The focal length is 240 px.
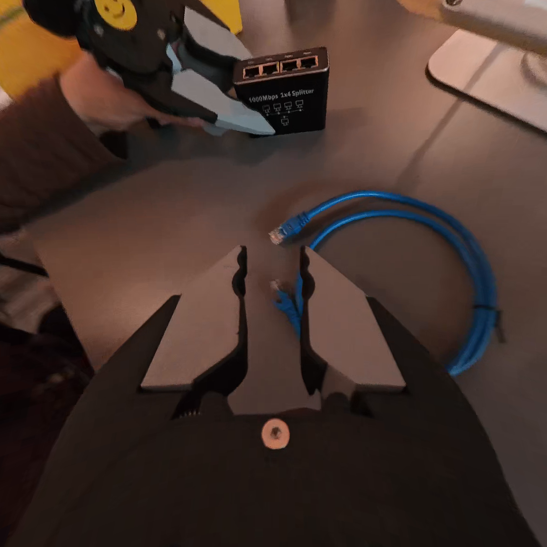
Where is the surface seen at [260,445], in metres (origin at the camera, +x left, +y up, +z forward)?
(0.003, -0.035, 0.049)

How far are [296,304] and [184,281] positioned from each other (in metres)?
0.112

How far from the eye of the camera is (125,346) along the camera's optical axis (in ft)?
0.242

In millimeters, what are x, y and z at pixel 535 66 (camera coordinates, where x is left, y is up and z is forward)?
(-255, 202, 227)

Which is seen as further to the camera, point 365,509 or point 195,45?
point 195,45

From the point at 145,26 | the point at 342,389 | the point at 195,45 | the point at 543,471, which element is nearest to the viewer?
the point at 342,389

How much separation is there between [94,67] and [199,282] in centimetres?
24.0

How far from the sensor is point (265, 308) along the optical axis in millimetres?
214

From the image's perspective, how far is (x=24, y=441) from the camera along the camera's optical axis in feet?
0.839

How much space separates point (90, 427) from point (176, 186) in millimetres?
258

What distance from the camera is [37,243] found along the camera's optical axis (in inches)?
10.70

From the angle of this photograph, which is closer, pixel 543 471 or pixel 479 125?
pixel 543 471

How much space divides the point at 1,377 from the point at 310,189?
414 mm

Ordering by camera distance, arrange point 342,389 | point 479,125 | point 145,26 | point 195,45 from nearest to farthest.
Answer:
1. point 342,389
2. point 145,26
3. point 195,45
4. point 479,125

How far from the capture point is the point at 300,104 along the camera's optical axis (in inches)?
8.88

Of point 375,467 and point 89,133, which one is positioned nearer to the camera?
point 375,467

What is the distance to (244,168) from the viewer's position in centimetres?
25.9

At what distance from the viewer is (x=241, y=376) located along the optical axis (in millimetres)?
75

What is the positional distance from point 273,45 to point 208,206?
239 mm

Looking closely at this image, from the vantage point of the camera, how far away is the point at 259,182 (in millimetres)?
251

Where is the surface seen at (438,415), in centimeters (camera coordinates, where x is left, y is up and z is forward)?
(-3.9, -3.4, 5.7)

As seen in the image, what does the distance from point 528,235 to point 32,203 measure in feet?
1.620

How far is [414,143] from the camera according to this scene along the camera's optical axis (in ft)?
0.772
